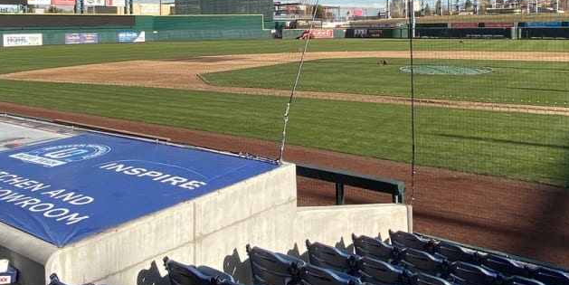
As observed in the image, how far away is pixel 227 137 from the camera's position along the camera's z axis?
53.2 ft

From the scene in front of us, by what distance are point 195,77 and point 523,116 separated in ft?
49.8

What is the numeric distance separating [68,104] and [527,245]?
16.7 meters

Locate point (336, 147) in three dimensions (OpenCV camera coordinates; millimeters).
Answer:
(1122, 134, 15104)

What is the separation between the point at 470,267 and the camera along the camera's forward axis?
21.3 feet

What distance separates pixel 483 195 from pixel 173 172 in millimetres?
6611

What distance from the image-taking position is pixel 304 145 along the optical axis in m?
15.3

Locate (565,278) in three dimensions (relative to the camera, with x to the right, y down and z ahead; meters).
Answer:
(2.71, 1.31, 6.62)

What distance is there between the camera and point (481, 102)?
21.7m

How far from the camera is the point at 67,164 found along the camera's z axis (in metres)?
7.10

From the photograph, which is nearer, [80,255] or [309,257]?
[80,255]

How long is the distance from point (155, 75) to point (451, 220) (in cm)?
2266

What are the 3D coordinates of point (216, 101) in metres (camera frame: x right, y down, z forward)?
(-2.16, -1.27, 22.42)

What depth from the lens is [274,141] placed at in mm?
15460

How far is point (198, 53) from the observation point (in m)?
45.3

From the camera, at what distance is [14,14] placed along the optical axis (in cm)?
4942

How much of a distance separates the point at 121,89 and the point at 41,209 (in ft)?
70.6

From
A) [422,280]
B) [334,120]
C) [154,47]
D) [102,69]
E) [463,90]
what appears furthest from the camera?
[154,47]

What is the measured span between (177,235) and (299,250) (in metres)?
2.14

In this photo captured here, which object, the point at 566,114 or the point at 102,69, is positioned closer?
the point at 566,114

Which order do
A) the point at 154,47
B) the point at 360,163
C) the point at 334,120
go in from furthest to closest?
the point at 154,47 → the point at 334,120 → the point at 360,163

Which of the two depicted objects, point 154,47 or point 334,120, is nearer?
point 334,120

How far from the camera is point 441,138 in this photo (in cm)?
1620
